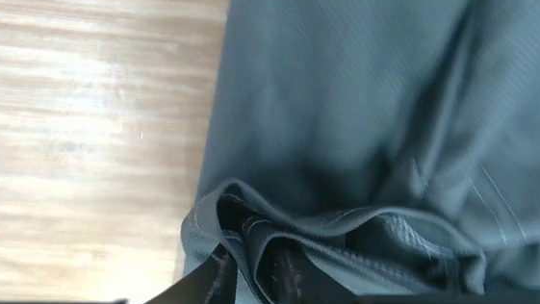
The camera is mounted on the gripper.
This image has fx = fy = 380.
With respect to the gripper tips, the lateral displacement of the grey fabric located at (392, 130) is 4.8 centimeters to the right.
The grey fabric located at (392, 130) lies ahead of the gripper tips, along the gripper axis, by 2.2 centimeters.
